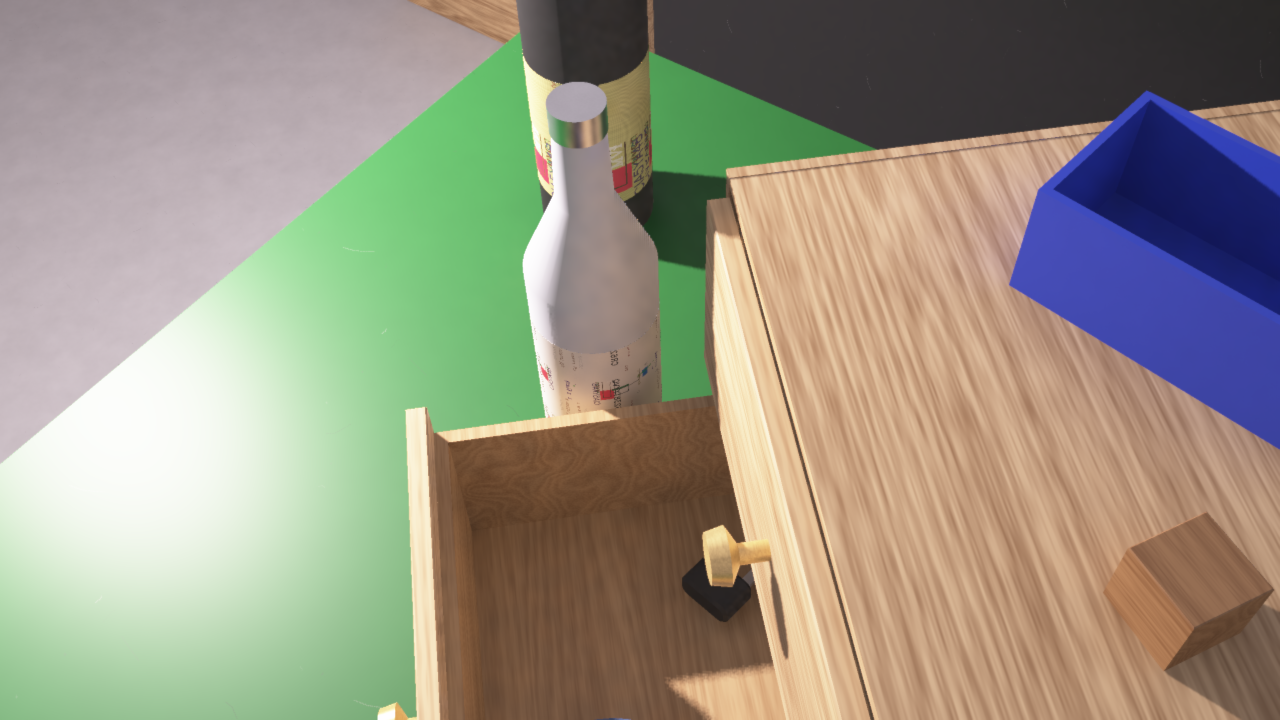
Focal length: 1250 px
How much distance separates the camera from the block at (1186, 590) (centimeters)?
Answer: 42.5 centimeters
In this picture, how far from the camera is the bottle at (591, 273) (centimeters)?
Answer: 66.5 centimeters
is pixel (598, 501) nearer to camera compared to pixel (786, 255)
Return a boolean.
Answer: false
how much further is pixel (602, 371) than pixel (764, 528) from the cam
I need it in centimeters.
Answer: 15.5 centimeters
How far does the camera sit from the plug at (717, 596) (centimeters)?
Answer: 74.4 centimeters
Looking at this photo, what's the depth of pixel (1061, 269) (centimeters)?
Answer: 52.7 centimeters
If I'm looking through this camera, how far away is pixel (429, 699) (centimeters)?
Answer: 59.8 centimeters
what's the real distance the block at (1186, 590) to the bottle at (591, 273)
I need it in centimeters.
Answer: 34.4 centimeters
